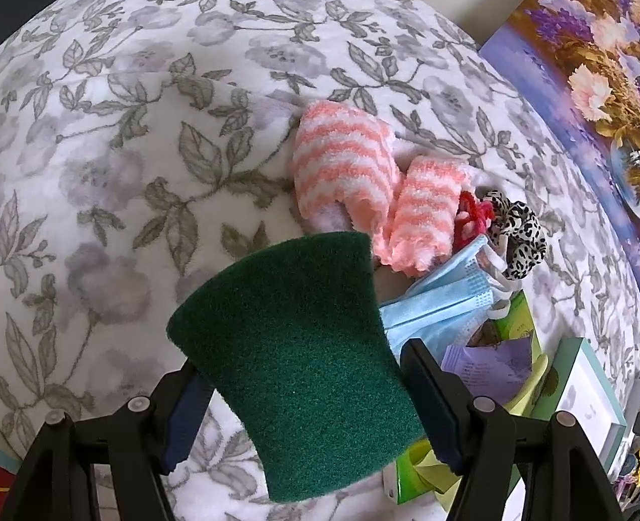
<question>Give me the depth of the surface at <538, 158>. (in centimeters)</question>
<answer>29.3 cm</answer>
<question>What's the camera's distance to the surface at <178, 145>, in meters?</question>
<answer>0.188 m</answer>
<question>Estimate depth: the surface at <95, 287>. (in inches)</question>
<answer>6.2 in</answer>
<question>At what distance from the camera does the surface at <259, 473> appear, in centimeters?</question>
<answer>15.9 cm</answer>
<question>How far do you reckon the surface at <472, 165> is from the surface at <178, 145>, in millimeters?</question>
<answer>249 mm</answer>
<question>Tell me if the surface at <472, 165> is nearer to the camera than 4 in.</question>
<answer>nope</answer>
